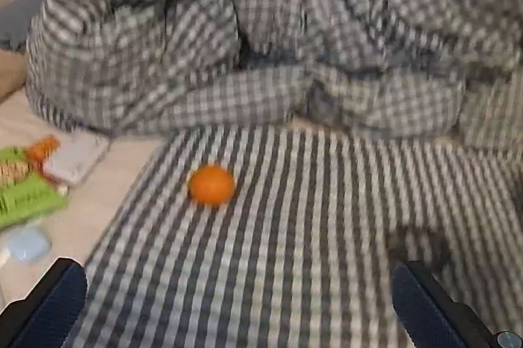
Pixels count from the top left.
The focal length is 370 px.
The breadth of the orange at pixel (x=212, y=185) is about 5.9 cm.
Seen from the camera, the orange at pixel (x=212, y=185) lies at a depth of 43.8 cm.
